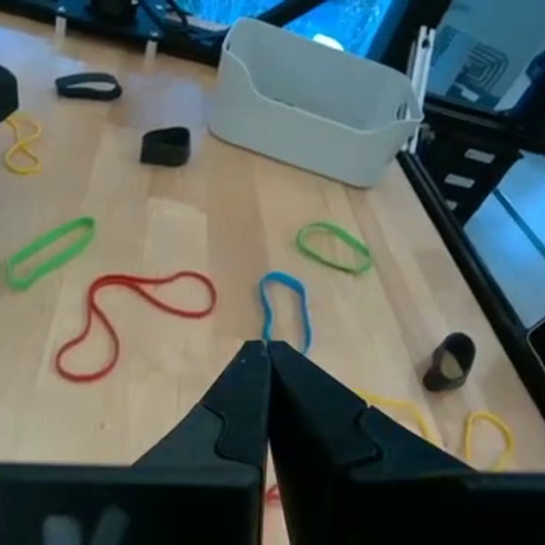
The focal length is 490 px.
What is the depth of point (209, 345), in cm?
29.6
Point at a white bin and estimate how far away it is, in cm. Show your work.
Location: (285, 111)
Edges: (220, 72), (406, 139)
Size in pixels = √((406 - 220)² + (139 - 72)²) = 198 px
Real size ≈ 18.1 cm
Depth = focal length · real size / size in pixels = 490 · 18.1 / 198 = 44.8 cm
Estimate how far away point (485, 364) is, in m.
0.351
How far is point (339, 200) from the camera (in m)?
0.461
